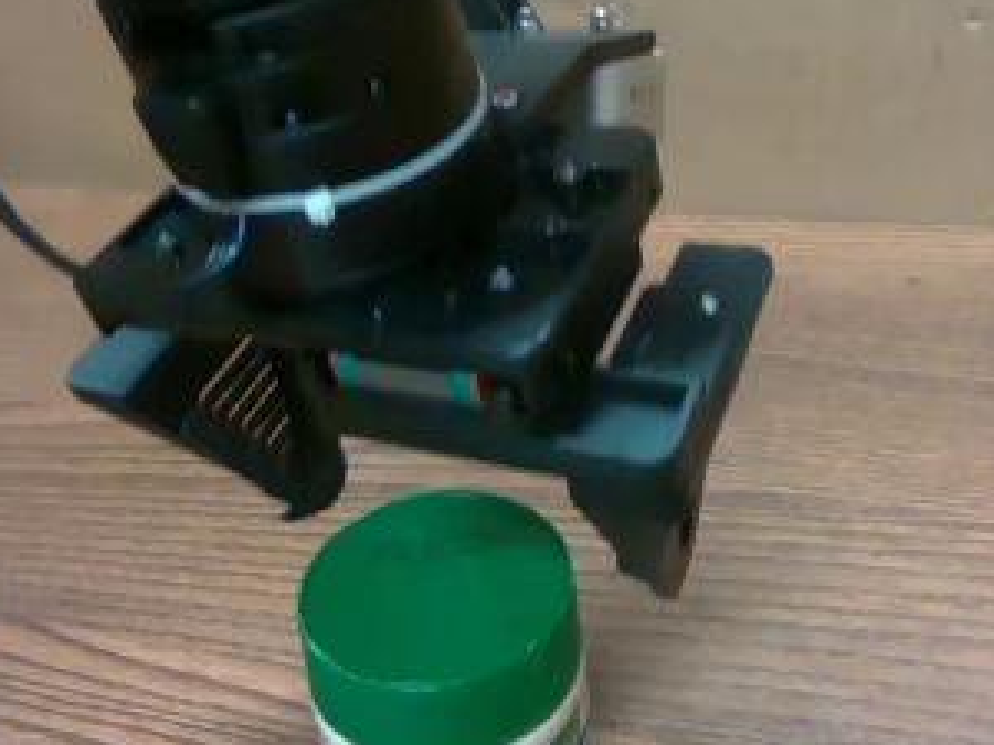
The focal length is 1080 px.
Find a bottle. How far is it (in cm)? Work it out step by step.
Pixel: (435, 587)
Edge pixels: (312, 687), (583, 665)
Span in pixels = √((583 − 312)² + (687 − 665)²) = 272 px
True span ≈ 6.1 cm
Distance = focal length × true span ÷ span in pixels = 1080 × 6.1 ÷ 272 = 24.2 cm
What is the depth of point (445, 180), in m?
0.179
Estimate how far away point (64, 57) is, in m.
0.751
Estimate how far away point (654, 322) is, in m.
0.200
